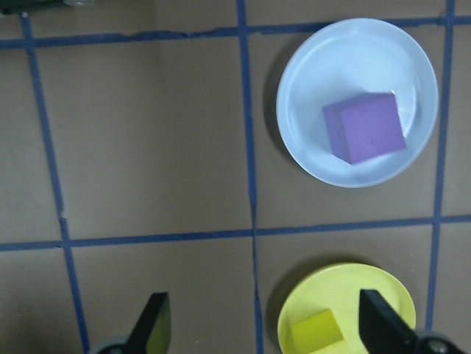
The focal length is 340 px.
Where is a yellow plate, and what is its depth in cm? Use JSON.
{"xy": [346, 295], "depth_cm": 45.6}
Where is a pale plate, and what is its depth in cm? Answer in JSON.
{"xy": [316, 81], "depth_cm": 39.3}
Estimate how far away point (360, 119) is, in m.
0.348
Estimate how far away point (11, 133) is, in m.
0.404
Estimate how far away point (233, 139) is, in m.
0.410
